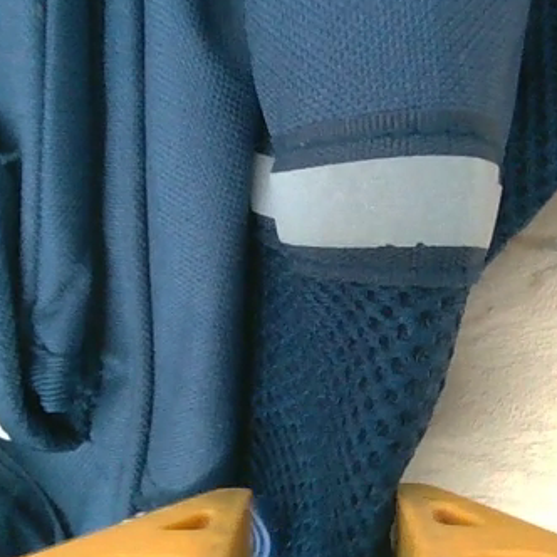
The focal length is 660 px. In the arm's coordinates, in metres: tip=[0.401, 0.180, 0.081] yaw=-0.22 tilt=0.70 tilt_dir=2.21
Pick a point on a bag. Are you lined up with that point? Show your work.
Bag: pixel (250, 156)
Going straight down, the gripper lands at: (324, 517)
Error right in the image ≈ -0.017 m
Error up in the image ≈ 0.053 m
Image right, in the arm's axes = (cos(yaw), sin(yaw)) = (cos(-0.22), sin(-0.22)) = (0.976, -0.218)
Image up, in the arm's axes = (-sin(yaw), cos(yaw)) = (0.218, 0.976)
Move = error right × image right + error up × image up = -0.017 × (0.976, -0.218) + 0.053 × (0.218, 0.976) = (-0.005, 0.055) m
Target = tip + move = (0.401, 0.180) + (-0.005, 0.055) = (0.396, 0.235) m
Length of the move = √((-0.005)² + 0.055²) = 0.055 m
Lined up (within 0.02 m)? 0.055 ≥ 0.02, so no
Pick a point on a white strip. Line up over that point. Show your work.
White strip: pixel (433, 200)
Going straight down, the gripper lands at: (324, 517)
Error right in the image ≈ 0.017 m
Error up in the image ≈ 0.044 m
Image right, in the arm's axes = (cos(yaw), sin(yaw)) = (cos(-0.22), sin(-0.22)) = (0.976, -0.218)
Image up, in the arm's axes = (-sin(yaw), cos(yaw)) = (0.218, 0.976)
Move = error right × image right + error up × image up = 0.017 × (0.976, -0.218) + 0.044 × (0.218, 0.976) = (0.026, 0.039) m
Target = tip + move = (0.401, 0.180) + (0.026, 0.039) = (0.427, 0.219) m
Length of the move = √(0.026² + 0.039²) = 0.047 m
Lined up to begin with (within 0.02 m)? 0.047 ≥ 0.02, so no
